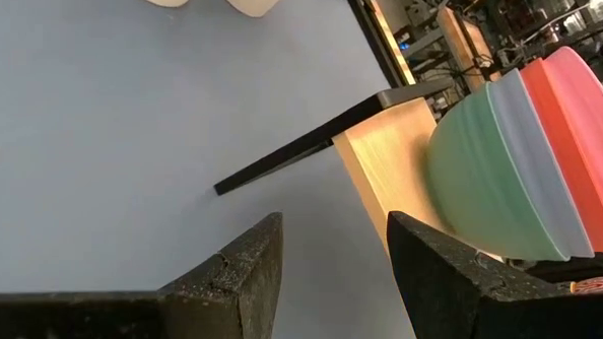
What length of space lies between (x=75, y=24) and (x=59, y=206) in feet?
0.510

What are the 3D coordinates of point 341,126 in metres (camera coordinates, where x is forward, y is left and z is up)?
(0.213, -0.026, 0.028)

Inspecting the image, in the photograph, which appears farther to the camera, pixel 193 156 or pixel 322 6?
pixel 322 6

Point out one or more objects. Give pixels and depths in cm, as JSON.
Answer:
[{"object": "stacked bowls", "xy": [525, 176], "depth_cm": 21.0}]

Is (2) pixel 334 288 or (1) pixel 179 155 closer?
(1) pixel 179 155

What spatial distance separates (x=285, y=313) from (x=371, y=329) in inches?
5.90

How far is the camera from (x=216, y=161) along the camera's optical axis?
33.2 cm

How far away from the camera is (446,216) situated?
0.286 metres

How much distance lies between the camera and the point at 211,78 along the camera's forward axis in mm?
364

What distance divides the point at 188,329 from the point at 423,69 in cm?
234.8

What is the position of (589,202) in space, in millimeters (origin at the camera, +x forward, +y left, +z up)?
(193, -172, -20)

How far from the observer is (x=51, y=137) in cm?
23.4

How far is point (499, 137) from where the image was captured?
0.220 metres

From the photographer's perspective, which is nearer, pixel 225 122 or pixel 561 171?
pixel 561 171

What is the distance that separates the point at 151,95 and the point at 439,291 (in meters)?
0.300

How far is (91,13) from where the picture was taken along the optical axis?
0.939 ft

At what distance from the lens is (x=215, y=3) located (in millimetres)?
409

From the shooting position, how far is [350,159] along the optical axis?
227 mm
